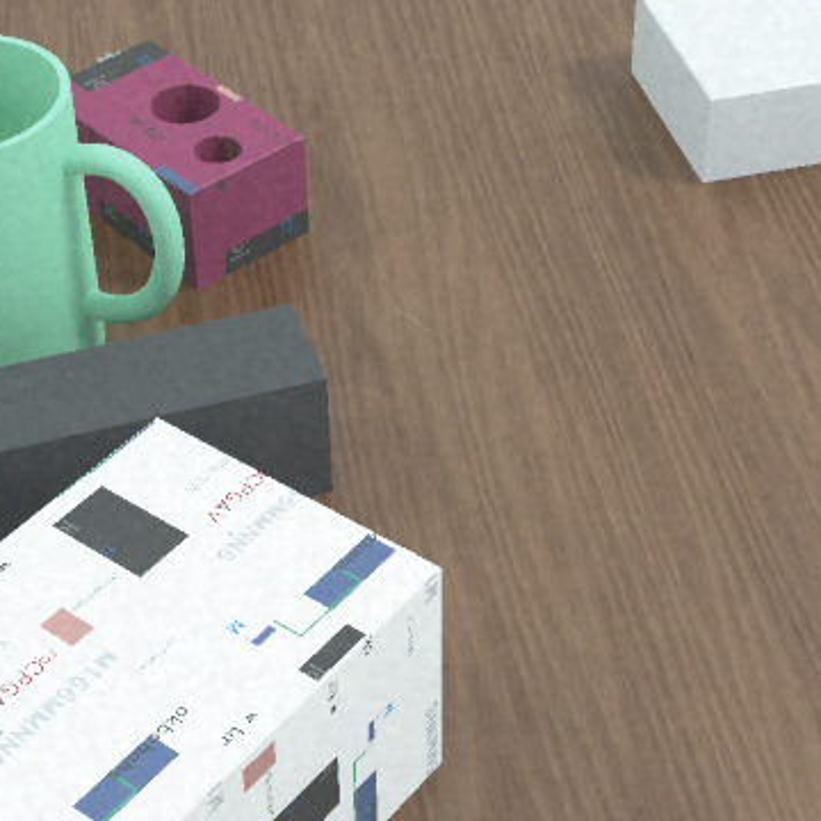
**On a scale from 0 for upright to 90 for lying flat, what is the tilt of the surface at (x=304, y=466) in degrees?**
0°.

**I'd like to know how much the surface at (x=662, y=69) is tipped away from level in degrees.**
90°.

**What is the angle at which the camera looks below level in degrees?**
41°.

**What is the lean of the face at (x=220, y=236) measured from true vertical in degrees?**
0°.

